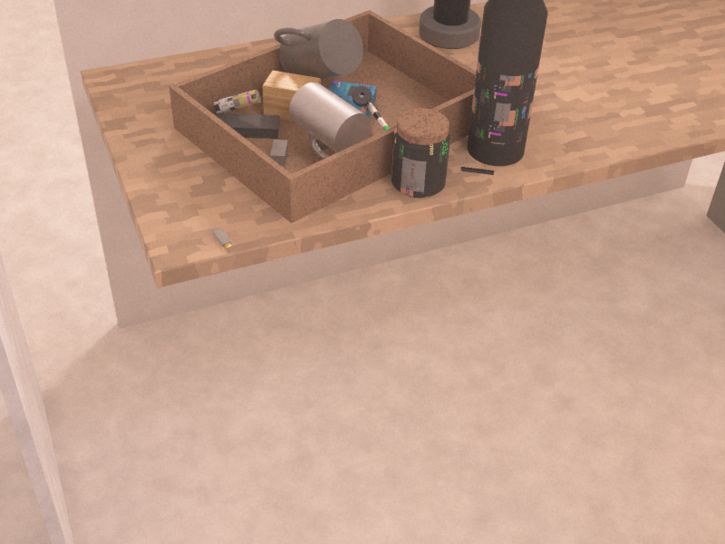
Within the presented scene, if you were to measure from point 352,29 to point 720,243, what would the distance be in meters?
1.412

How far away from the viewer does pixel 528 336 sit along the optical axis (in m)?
2.245

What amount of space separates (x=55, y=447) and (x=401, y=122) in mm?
1078

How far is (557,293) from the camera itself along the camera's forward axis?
235.7 cm

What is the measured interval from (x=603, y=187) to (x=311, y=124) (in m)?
1.359

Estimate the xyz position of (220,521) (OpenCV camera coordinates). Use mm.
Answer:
(-270, 476, 1856)

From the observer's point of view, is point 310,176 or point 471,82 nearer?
point 310,176

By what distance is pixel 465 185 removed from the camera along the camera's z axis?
142.9 cm

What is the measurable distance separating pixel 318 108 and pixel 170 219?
0.860 feet

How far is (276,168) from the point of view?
1321 mm

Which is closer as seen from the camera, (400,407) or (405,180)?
(405,180)

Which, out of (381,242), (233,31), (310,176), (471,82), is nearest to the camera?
(310,176)

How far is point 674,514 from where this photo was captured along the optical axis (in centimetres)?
189.8

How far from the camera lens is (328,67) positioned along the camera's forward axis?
1484mm

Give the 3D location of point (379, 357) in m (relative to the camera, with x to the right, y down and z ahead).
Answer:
(0.038, 0.192, 2.183)

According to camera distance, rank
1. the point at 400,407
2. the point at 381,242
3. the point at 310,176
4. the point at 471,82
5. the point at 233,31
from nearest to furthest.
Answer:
1. the point at 310,176
2. the point at 471,82
3. the point at 233,31
4. the point at 400,407
5. the point at 381,242

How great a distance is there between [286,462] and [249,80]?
0.802 metres

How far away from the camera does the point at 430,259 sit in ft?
7.989

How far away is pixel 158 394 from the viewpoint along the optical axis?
2085 millimetres

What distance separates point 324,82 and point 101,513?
92.3cm

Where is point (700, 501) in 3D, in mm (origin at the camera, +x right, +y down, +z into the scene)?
(668, 453, 1921)

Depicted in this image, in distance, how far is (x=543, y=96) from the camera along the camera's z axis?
63.65 inches

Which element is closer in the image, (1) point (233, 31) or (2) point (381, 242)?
(1) point (233, 31)
